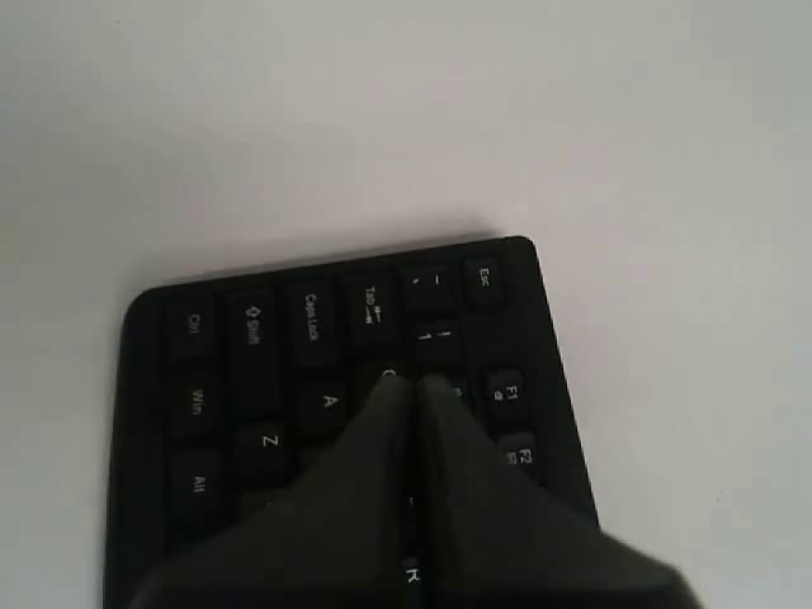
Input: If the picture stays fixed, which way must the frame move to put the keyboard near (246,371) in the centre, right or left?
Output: left
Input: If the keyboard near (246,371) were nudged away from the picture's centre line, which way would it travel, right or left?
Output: left
